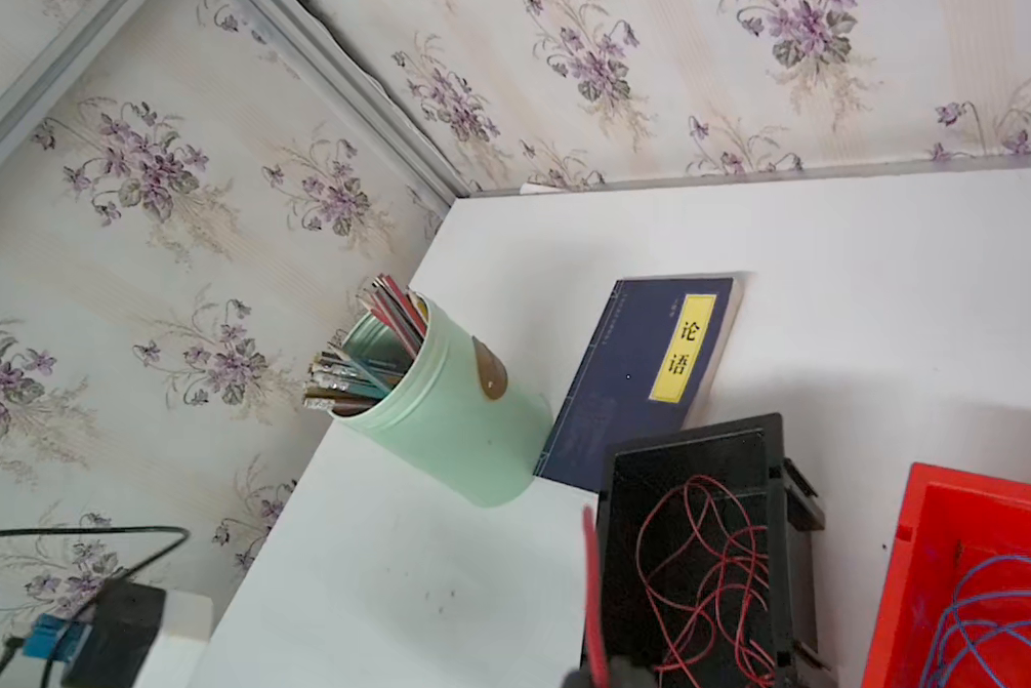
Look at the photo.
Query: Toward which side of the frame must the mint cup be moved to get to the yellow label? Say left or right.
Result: Right
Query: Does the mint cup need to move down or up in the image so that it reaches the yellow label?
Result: Up
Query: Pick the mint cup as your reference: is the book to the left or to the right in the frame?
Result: Right
